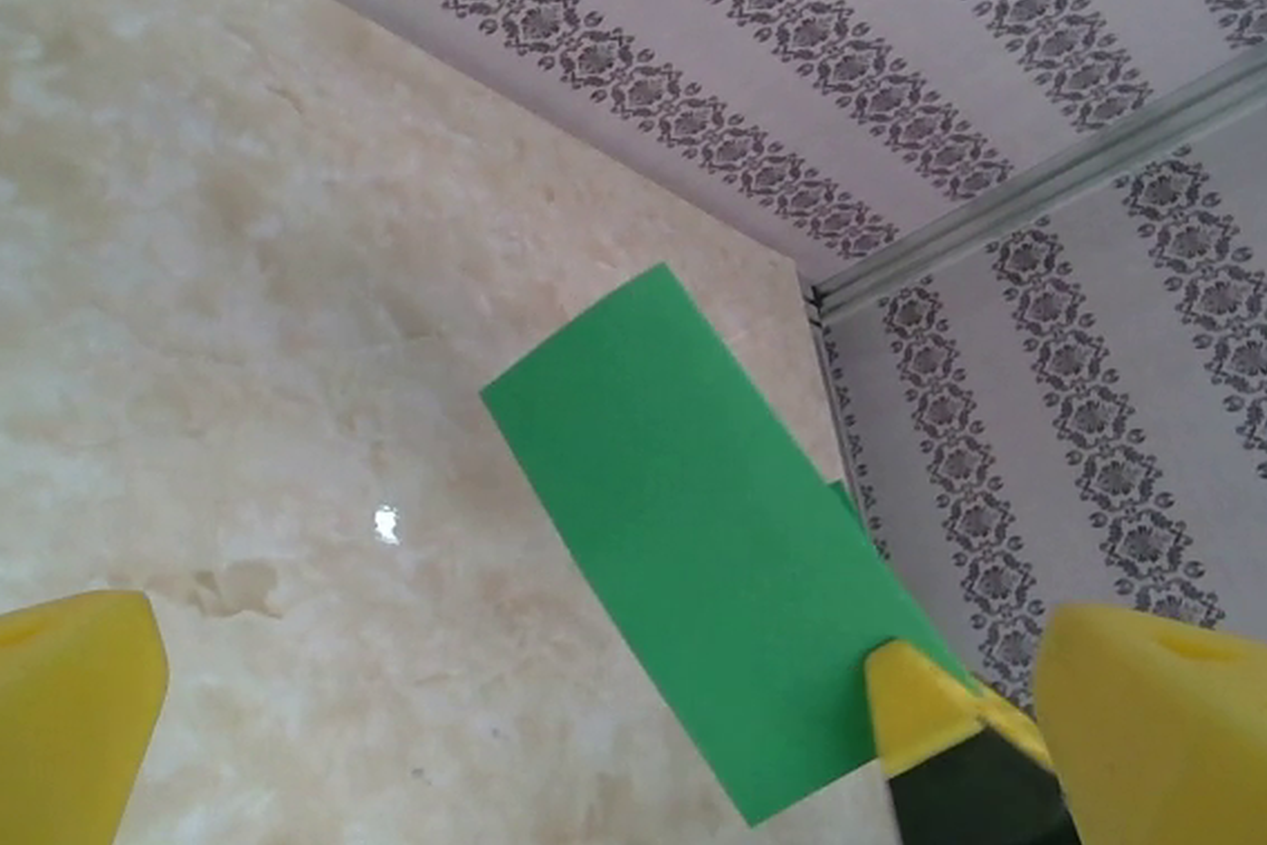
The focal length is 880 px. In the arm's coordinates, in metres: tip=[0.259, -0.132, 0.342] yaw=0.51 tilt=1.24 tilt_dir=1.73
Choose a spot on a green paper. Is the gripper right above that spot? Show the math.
Green paper: at (749, 593)
Going straight down, the gripper lands: below the picture
Error right in the picture ~ 0.183 m
Error up in the picture ~ 0.079 m
Picture right, in the arm's axes = (cos(yaw), sin(yaw)) = (cos(0.51), sin(0.51)) = (0.873, 0.488)
Picture up, in the arm's axes = (-sin(yaw), cos(yaw)) = (-0.488, 0.873)
Move = error right * picture right + error up * picture up = 0.183 * (0.873, 0.488) + 0.079 * (-0.488, 0.873) = (0.121, 0.158) m
New position = tip + move = (0.259, -0.132) + (0.121, 0.158) = (0.380, 0.026) m
Length of the move = sqrt(0.121**2 + 0.158**2) = 0.199 m
Lined up (within 0.02 m)? 0.199 >= 0.02, so no
